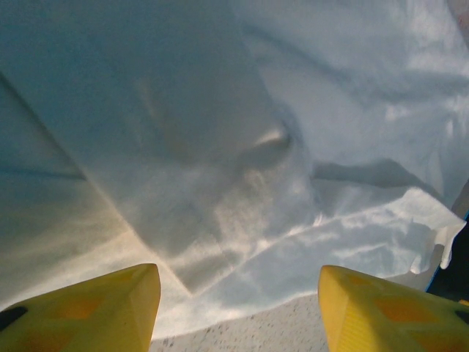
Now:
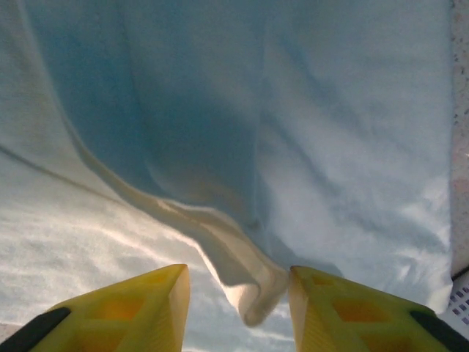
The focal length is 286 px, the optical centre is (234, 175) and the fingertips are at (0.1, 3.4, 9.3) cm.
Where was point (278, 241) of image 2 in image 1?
[318, 154]
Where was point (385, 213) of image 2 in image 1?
[403, 76]
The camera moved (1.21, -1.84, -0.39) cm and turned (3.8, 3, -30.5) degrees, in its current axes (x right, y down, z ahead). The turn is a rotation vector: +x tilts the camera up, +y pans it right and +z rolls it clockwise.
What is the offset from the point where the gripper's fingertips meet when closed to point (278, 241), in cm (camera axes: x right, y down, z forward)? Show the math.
In image 1: (318, 154)
Lens distortion: small
Without the rotation = (318, 154) rotated by (-3.8, -3, 30.5) degrees = (297, 213)
Disparity in y = 213 − 241 = -28 px
Pixels from centre = 213 − 175 = 38 px
Depth = (focal length × move down − pixels from centre × move ahead) / disparity = (286 × (-1.84) − 38 × (-0.39)) / (-28) = (-526.24 − (-14.82)) / (-28) = -511.42 / (-28) = 18.3 cm
Right of the camera = (x − centre x) × depth / focal length = (278 − 234) × 18.3 / 286 = 2.8 cm
Down from the camera = (y − centre y) × depth / focal length = (241 − 175) × 18.3 / 286 = 4.2 cm
Offset = (right, down, depth) − fingertips = (2.8, 4.2, 18.3) − (0.1, 3.4, 9.3) = (2.7, 0.8, 9.0) cm
Between the fingers? no
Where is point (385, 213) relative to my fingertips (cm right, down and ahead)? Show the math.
In image 1: (403, 76)
Lens distortion: small
Without the rotation = (403, 76) rotated by (-3.8, -3, 30.5) degrees = (403, 189)
Disparity in y = 189 − 213 = -24 px
Pixels from centre = 189 − 175 = 14 px
Depth = (focal length × move down − pixels from centre × move ahead) / disparity = (286 × (-1.84) − 14 × (-0.39)) / (-24) = (-526.24 − (-5.46)) / (-24) = -520.78 / (-24) = 21.7 cm
Right of the camera = (x − centre x) × depth / focal length = (385 − 234) × 21.7 / 286 = 11.5 cm
Down from the camera = (y − centre y) × depth / focal length = (213 − 175) × 21.7 / 286 = 2.9 cm
Offset = (right, down, depth) − fingertips = (11.5, 2.9, 21.7) − (0.1, 3.4, 9.3) = (11.4, -0.5, 12.4) cm
Between the fingers? no
